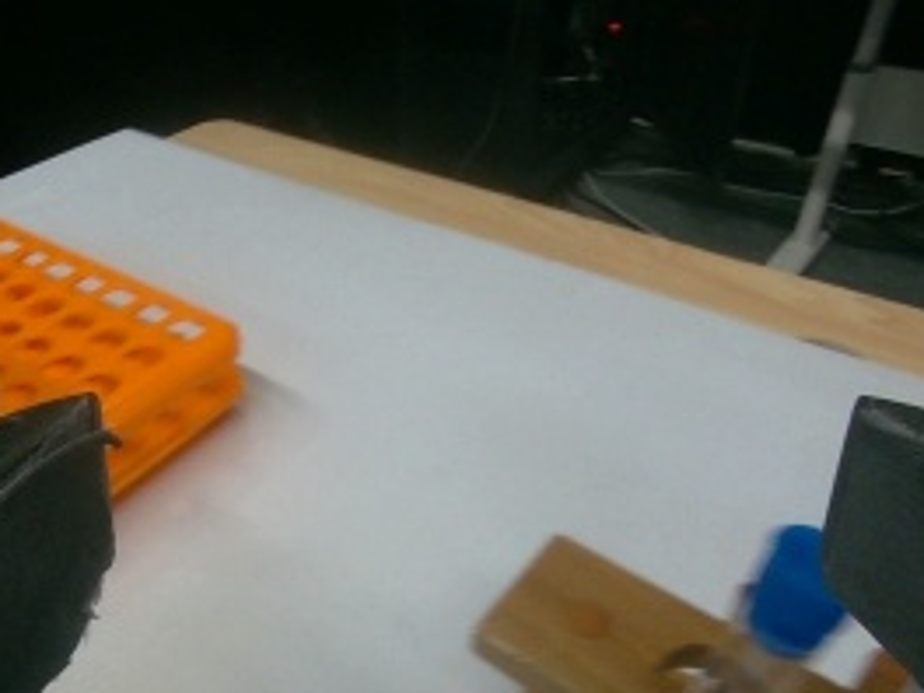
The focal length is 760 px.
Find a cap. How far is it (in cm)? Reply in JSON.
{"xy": [799, 610], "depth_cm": 12.2}
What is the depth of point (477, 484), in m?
0.309
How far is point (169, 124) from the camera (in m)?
1.479
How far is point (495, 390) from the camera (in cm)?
35.6
